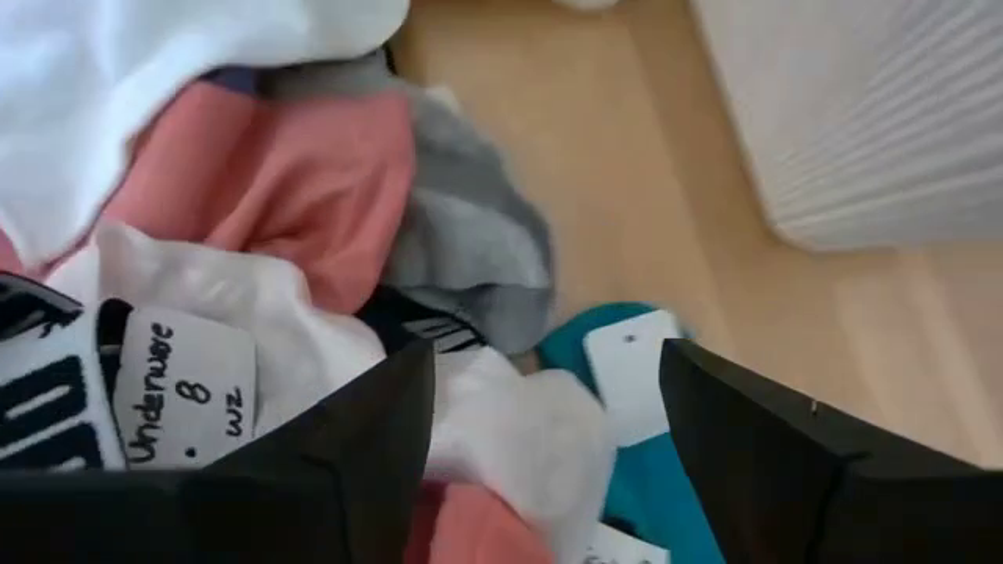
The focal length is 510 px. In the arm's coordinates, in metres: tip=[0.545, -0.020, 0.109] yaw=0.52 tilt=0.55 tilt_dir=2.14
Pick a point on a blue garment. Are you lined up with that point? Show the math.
Blue garment: at (652, 503)
Going straight down, the gripper lands at: (533, 376)
Gap right in the picture: about 0.044 m
Gap up in the picture: about -0.047 m
Picture right, in the arm's axes = (cos(yaw), sin(yaw)) = (cos(0.52), sin(0.52)) = (0.868, 0.497)
Picture up, in the arm's axes = (-sin(yaw), cos(yaw)) = (-0.497, 0.868)
Move = gap right * picture right + gap up * picture up = 0.044 * (0.868, 0.497) + (-0.047) * (-0.497, 0.868) = (0.062, -0.019) m
New position = tip + move = (0.545, -0.020) + (0.062, -0.019) = (0.607, -0.039) m
Distance to move = sqrt(0.062^2 + (-0.019)^2) = 0.065 m
Lined up (within 0.02 m)? 0.065 >= 0.02, so no
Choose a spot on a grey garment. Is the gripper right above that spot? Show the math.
Grey garment: at (472, 259)
Going straight down, the gripper lands at: (533, 376)
Gap right in the picture: about -0.023 m
Gap up in the picture: about 0.042 m
Picture right, in the arm's axes = (cos(yaw), sin(yaw)) = (cos(0.52), sin(0.52)) = (0.868, 0.497)
Picture up, in the arm's axes = (-sin(yaw), cos(yaw)) = (-0.497, 0.868)
Move = gap right * picture right + gap up * picture up = -0.023 * (0.868, 0.497) + 0.042 * (-0.497, 0.868) = (-0.041, 0.025) m
New position = tip + move = (0.545, -0.020) + (-0.041, 0.025) = (0.504, 0.005) m
Distance to move = sqrt((-0.041)^2 + 0.025^2) = 0.048 m
Lined up (within 0.02 m)? 0.048 >= 0.02, so no
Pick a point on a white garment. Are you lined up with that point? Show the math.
White garment: at (99, 55)
Going straight down, the gripper lands at: (533, 376)
Gap right in the picture: about -0.140 m
Gap up in the picture: about 0.098 m
Picture right, in the arm's axes = (cos(yaw), sin(yaw)) = (cos(0.52), sin(0.52)) = (0.868, 0.497)
Picture up, in the arm's axes = (-sin(yaw), cos(yaw)) = (-0.497, 0.868)
Move = gap right * picture right + gap up * picture up = -0.140 * (0.868, 0.497) + 0.098 * (-0.497, 0.868) = (-0.170, 0.015) m
New position = tip + move = (0.545, -0.020) + (-0.170, 0.015) = (0.375, -0.005) m
Distance to move = sqrt((-0.170)^2 + 0.015^2) = 0.171 m
Lined up (within 0.02 m)? 0.171 >= 0.02, so no
